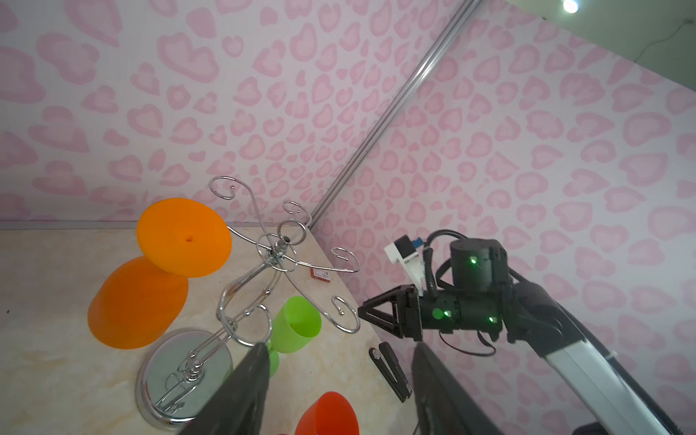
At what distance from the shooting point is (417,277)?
1.277ft

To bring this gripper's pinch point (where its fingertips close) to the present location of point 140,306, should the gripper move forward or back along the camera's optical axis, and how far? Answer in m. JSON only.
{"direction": "forward", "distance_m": 0.156}

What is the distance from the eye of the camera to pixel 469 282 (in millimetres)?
343

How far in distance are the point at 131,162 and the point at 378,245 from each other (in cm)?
73.4

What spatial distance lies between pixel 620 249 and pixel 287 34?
87.5cm

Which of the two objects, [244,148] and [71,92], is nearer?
[71,92]

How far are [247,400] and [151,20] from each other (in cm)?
52.9

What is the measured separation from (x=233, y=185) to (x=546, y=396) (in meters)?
0.982

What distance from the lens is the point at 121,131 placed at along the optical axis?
0.451 metres

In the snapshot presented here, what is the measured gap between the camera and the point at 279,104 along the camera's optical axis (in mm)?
611

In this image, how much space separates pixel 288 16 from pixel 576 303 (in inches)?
35.74

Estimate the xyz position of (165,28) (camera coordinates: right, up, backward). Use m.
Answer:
(-0.282, 0.288, -0.395)

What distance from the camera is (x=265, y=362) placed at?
88 mm

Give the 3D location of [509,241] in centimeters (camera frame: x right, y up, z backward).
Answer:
(48.1, -6.3, -68.1)

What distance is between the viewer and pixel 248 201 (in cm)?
77.3

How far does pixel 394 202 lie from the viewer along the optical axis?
0.873 metres

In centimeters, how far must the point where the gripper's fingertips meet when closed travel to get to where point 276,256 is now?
21.4

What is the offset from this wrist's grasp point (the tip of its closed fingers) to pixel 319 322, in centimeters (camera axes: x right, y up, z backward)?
(-3.8, -14.3, -38.6)

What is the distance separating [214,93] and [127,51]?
0.464ft

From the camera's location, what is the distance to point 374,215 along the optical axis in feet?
3.013

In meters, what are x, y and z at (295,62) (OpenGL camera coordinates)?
(-0.098, 0.336, -0.562)

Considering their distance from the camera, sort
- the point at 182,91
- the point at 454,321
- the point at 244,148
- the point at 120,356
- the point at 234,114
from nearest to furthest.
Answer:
the point at 454,321 < the point at 120,356 < the point at 182,91 < the point at 234,114 < the point at 244,148

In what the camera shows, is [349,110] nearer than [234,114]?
No

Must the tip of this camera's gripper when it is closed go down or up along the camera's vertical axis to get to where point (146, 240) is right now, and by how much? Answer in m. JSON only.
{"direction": "up", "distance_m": 0.034}

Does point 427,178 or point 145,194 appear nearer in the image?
point 145,194

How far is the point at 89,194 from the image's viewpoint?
1.601 ft

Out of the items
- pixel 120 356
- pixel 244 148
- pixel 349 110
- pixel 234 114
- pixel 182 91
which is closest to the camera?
pixel 120 356
